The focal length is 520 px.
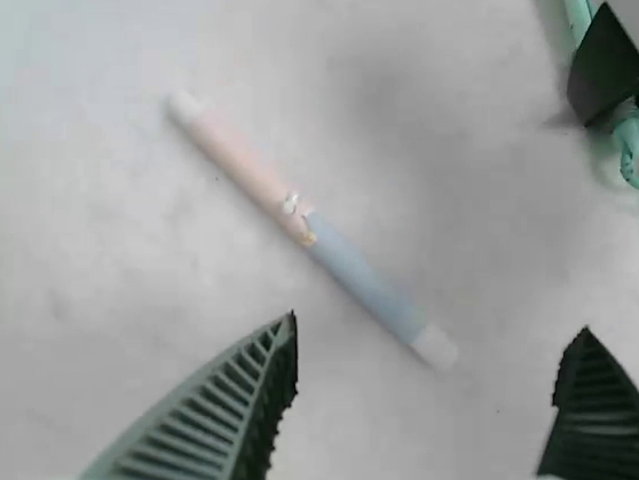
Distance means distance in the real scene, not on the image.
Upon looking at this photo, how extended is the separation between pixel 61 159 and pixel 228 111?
2.73 inches

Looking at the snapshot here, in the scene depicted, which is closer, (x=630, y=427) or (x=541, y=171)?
(x=630, y=427)

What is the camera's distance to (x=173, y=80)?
21.7cm

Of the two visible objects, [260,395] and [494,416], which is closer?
[260,395]

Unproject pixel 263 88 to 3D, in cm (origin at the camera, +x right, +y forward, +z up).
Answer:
(-2.3, 21.4, 6.3)

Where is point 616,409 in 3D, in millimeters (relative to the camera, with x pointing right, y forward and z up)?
(53, 92, -30)

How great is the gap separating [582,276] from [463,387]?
2.35 inches

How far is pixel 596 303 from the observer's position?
0.184 m

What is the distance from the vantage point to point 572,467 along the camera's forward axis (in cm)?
8.3

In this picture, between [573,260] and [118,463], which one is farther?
[573,260]

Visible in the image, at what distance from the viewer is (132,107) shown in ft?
0.703

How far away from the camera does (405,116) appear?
208mm

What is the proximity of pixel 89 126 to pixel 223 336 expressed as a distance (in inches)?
4.08

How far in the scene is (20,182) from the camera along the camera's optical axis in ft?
0.678

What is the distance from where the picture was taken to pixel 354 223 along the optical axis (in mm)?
197

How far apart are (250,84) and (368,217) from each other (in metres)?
0.075

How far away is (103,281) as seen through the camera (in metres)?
0.194
